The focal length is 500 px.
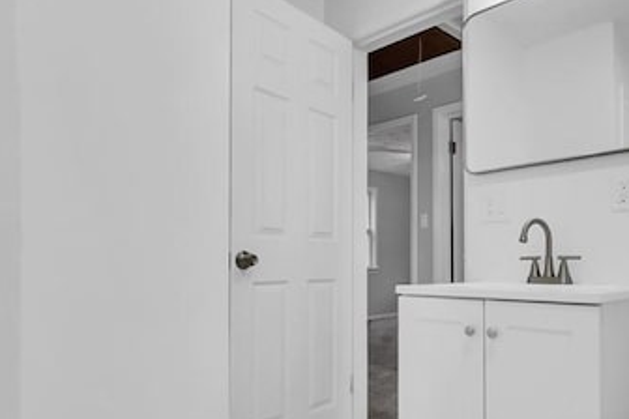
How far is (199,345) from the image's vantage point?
1581 millimetres

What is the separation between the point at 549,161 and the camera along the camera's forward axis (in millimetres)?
1557

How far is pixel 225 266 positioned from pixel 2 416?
105 cm

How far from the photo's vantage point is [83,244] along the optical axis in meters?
1.40

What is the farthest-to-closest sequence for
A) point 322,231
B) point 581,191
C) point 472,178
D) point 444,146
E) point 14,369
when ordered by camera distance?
point 444,146 → point 322,231 → point 472,178 → point 581,191 → point 14,369

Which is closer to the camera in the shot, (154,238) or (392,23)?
(154,238)

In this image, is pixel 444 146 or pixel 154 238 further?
pixel 444 146

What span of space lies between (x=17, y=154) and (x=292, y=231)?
59.7 inches

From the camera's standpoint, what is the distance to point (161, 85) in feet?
5.16

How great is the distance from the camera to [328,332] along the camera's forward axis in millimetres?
2253

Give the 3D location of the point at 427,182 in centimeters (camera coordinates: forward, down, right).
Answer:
(418, -23, 99)

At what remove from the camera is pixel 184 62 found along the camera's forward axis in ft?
5.34

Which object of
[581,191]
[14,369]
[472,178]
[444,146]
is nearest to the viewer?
[14,369]

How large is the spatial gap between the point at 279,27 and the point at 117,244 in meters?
1.17

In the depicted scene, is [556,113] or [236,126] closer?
[556,113]

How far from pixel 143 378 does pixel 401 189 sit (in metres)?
6.54

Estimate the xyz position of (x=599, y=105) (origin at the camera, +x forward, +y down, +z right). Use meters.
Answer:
(1.45, -0.33, 0.90)

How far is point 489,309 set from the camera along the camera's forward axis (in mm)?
1194

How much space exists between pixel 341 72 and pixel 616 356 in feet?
5.87

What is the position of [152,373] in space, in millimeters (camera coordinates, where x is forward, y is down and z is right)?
(1484, 470, -440)

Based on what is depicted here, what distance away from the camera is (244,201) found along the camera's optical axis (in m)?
1.99

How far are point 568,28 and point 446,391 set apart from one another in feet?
4.06

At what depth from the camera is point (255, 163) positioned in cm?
204
